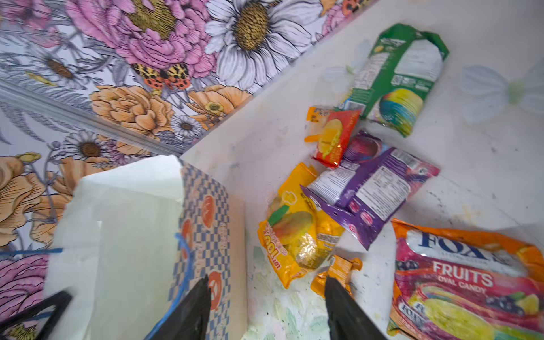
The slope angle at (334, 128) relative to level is 20°.
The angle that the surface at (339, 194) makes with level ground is 8°.
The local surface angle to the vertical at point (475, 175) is 90°.
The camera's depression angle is 46°.
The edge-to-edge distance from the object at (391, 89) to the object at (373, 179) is 1.9 cm.
